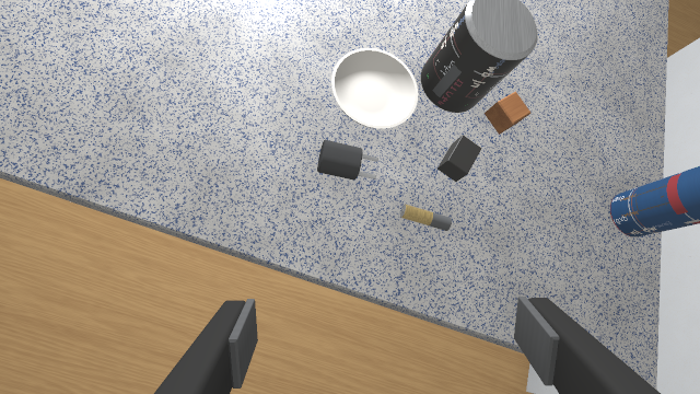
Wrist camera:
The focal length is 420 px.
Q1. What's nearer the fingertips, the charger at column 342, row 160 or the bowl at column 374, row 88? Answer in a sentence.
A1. Comparing distances from the fingertips to the charger at column 342, row 160 and to the bowl at column 374, row 88, the shorter one belongs to the charger.

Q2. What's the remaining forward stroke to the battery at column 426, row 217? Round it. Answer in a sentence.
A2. Ignoring sideways offset, the battery at column 426, row 217 is ahead of the fingertips along the gripper's pointing direction by 0.29 meters.

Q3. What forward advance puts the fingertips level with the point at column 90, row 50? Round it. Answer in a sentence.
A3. The point at column 90, row 50 lies ahead of the gripper tips, along the gripper axis, by 0.32 meters.

